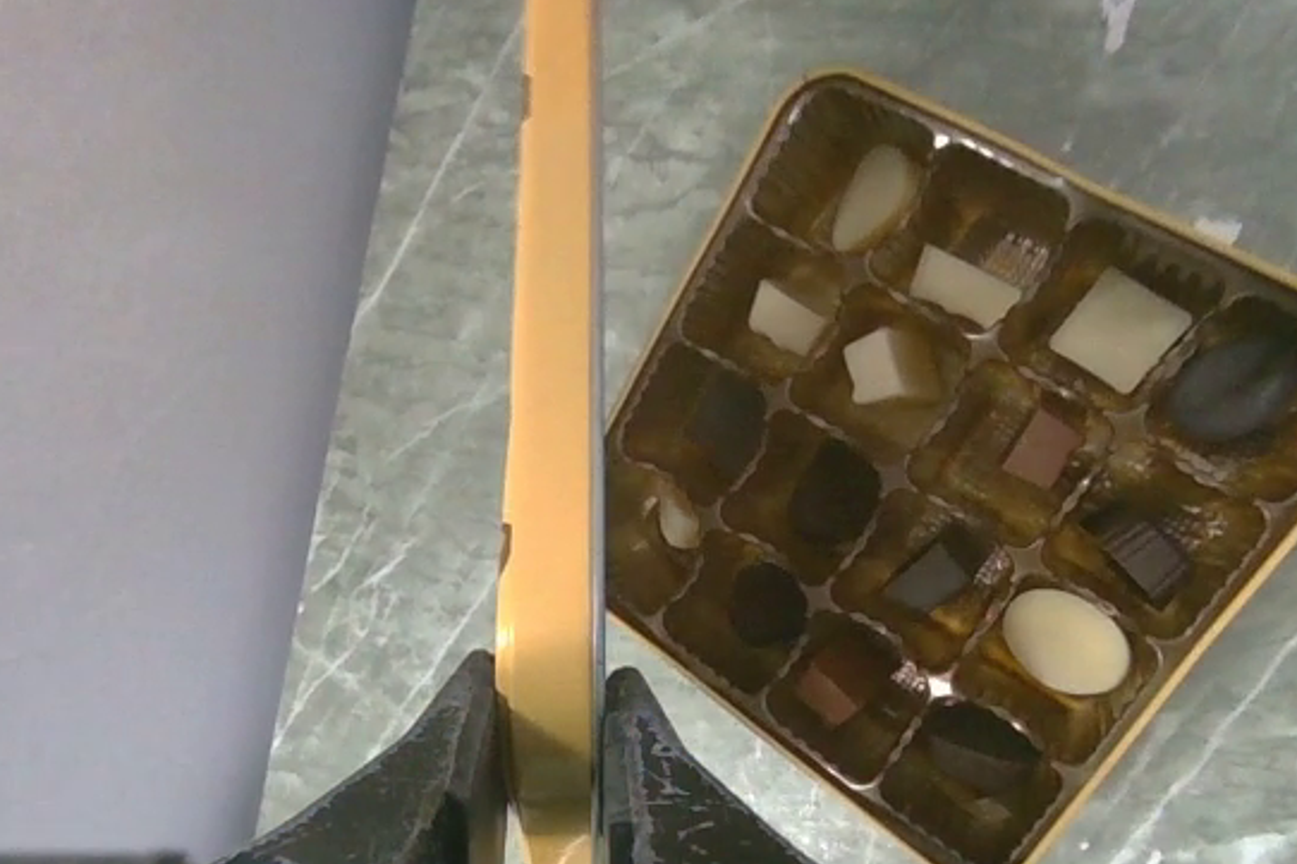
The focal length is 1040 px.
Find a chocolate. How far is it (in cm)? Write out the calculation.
Pixel: (769, 604)
Edges: (766, 563), (766, 647)
Span in the image = 647 - 563 = 84 px
Real span ~ 2.7 cm
Distance from the camera = focal length * real span / span in the image = 1040 * 2.7 / 84 = 33.4 cm
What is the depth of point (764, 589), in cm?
32.6
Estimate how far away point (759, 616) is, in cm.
32.9
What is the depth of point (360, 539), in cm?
47.4
